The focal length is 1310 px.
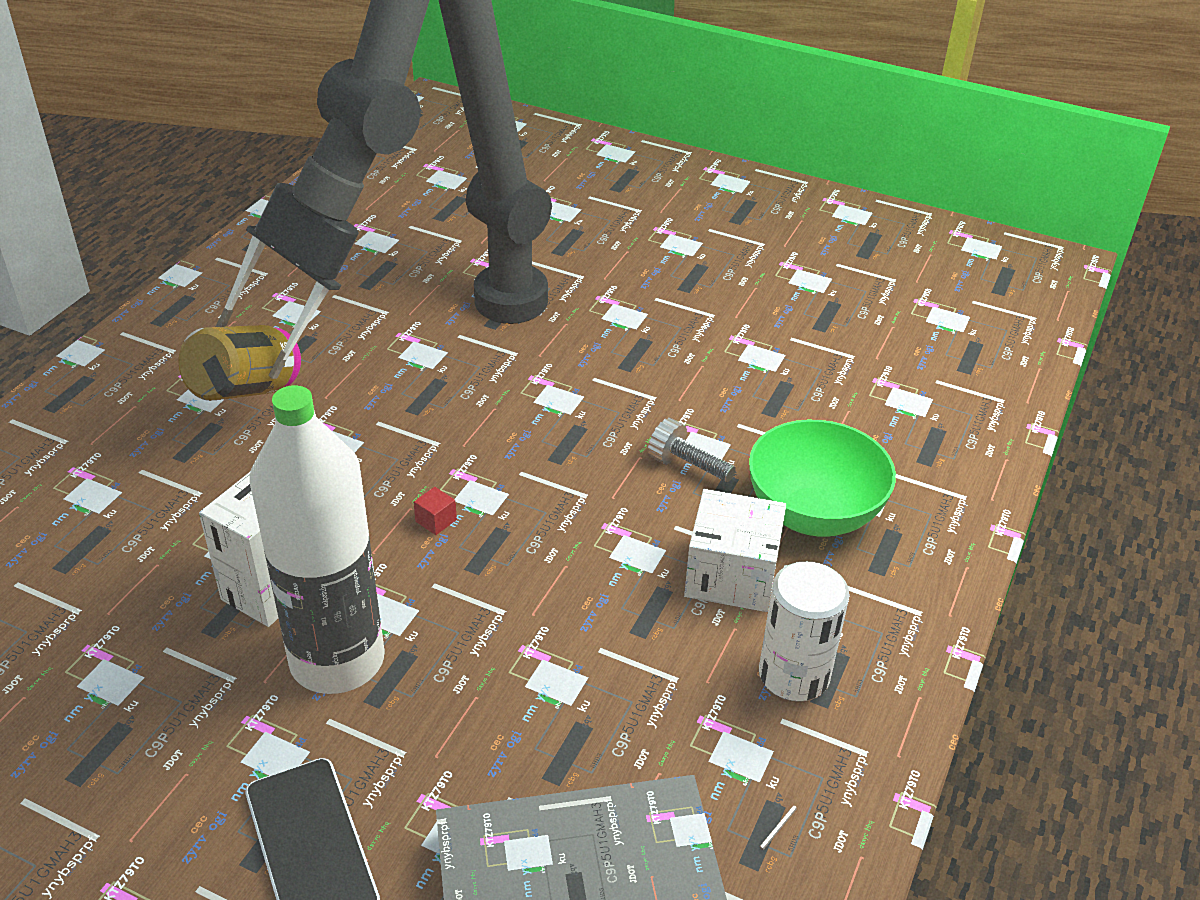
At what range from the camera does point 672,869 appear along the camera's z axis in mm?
1022

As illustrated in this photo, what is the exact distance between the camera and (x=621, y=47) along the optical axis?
1893mm

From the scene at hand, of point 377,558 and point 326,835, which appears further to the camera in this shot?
point 377,558

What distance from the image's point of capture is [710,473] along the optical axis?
1387mm

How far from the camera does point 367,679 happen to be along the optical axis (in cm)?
118.9

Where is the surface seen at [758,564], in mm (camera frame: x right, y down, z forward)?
(149, 107, 1224)

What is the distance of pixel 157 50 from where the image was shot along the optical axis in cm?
344.9

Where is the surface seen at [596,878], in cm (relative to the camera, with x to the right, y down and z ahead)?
(-0.3, 33.3, 101.5)

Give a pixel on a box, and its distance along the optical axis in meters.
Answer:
(734, 550), 1.225 meters

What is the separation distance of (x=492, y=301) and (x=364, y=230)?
27.5cm

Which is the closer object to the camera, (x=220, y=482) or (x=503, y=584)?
(x=503, y=584)

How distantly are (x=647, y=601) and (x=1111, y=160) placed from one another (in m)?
0.901

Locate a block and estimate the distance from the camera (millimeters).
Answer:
(435,510), 1315 millimeters

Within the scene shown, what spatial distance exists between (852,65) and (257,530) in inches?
41.51

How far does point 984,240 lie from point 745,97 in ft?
1.284

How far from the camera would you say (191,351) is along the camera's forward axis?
4.319 feet

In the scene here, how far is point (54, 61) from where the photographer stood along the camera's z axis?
3512 millimetres

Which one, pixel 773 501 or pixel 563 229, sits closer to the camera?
pixel 773 501

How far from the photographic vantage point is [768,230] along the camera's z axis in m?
1.773
